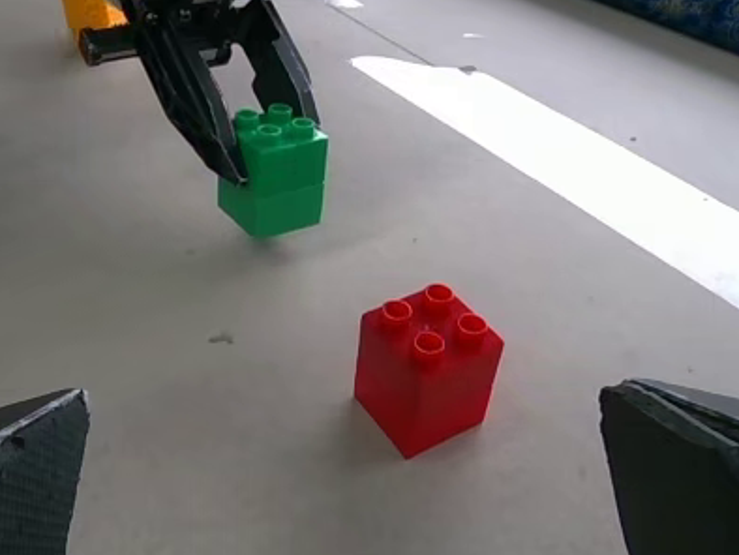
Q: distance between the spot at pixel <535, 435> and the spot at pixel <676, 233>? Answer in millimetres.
~130 mm.
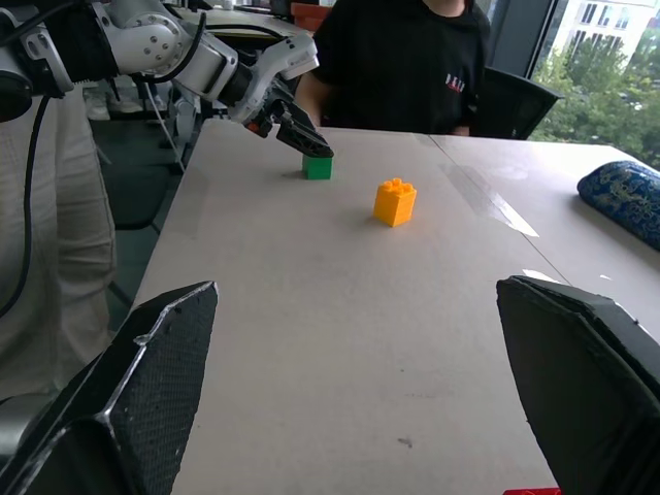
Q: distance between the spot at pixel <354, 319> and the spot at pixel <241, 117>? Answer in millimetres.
~253 mm.
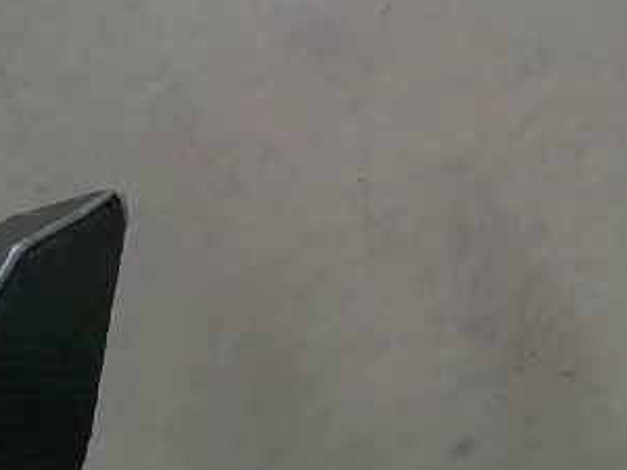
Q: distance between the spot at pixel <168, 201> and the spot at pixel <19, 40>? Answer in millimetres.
~41 mm.
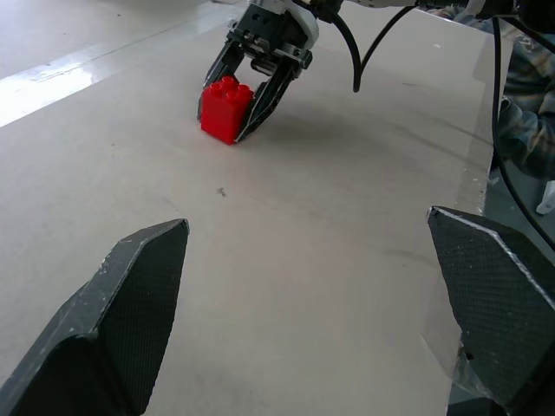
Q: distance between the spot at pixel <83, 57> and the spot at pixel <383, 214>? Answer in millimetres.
~311 mm.
